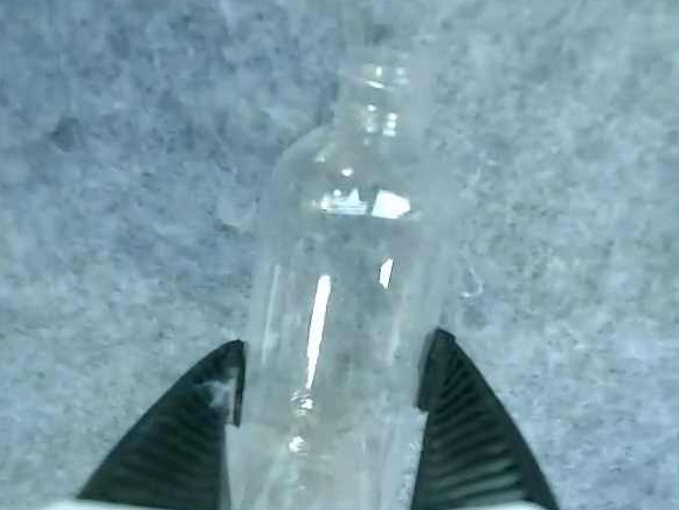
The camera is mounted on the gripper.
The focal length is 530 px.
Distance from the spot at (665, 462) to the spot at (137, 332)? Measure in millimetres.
158 millimetres
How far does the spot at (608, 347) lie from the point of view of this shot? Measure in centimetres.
14.1 centimetres
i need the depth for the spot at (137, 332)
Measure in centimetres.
14.3 centimetres
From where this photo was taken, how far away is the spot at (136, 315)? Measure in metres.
0.141 metres
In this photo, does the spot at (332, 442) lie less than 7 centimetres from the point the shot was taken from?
no
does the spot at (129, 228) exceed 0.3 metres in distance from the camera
no
